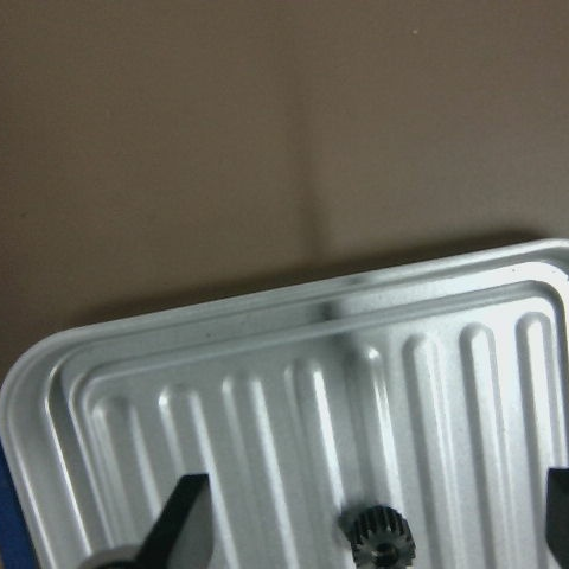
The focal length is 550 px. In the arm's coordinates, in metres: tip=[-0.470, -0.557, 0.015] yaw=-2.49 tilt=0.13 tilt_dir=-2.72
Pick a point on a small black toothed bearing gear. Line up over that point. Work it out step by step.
Small black toothed bearing gear: at (381, 536)
Where the gripper would land: (360, 447)
Error right in the picture ≈ 0.006 m
Error up in the picture ≈ -0.031 m
Picture right, in the arm's axes = (cos(yaw), sin(yaw)) = (cos(-2.49), sin(-2.49)) = (-0.795, -0.606)
Picture up, in the arm's axes = (-sin(yaw), cos(yaw)) = (0.606, -0.795)
Move = error right × picture right + error up × picture up = 0.006 × (-0.795, -0.606) + (-0.031) × (0.606, -0.795) = (-0.024, 0.021) m
New position = tip + move = (-0.470, -0.557) + (-0.024, 0.021) = (-0.494, -0.536) m
Distance to move = √((-0.024)² + 0.021²) = 0.032 m
Lined up before the move (within 0.02 m)? 0.032 ≥ 0.02, so no
